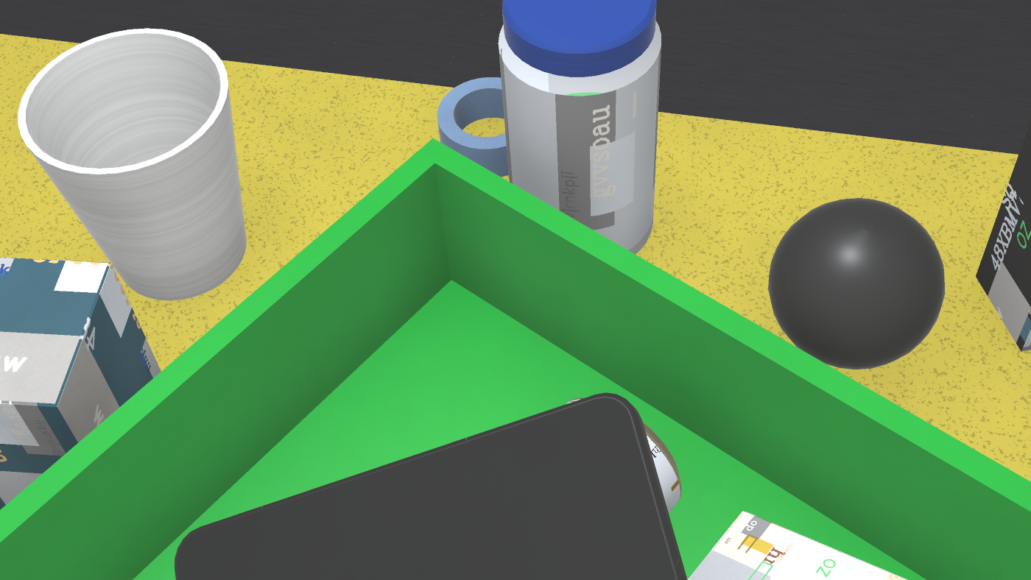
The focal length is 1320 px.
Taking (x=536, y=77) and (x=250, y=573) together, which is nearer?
(x=250, y=573)

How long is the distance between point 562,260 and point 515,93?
66 mm

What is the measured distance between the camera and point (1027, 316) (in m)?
0.520

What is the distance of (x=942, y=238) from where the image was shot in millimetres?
571

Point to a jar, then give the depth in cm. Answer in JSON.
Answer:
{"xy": [584, 109], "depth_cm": 48.7}

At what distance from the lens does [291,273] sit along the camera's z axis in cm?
48.0

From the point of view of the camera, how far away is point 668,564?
0.366 metres

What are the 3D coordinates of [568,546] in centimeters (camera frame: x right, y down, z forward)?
(1.5, 7.3, 37.7)

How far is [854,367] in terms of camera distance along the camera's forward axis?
0.509m

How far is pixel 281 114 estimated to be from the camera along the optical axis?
640mm

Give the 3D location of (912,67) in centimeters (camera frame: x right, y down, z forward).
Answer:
(52.4, -29.4, 174.4)

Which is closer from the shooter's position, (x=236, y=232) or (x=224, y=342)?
(x=224, y=342)

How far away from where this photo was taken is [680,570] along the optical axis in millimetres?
365

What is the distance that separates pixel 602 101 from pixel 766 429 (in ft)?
0.437

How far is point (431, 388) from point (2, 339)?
0.163 metres

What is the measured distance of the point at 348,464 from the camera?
1.681ft

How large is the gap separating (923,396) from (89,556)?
319 millimetres

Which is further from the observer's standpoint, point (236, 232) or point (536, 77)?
point (236, 232)
